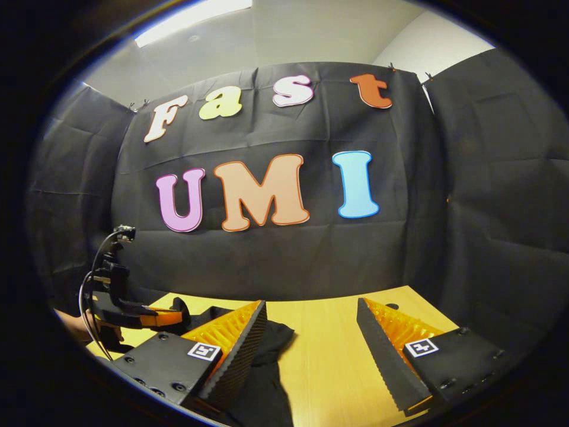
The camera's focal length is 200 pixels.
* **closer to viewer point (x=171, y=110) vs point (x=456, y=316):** Point (x=456, y=316).
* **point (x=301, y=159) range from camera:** 29.6 in.
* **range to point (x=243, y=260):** 30.3 in.
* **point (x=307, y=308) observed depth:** 25.0 in.
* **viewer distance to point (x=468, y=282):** 20.8 in.
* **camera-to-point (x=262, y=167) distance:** 30.1 in.
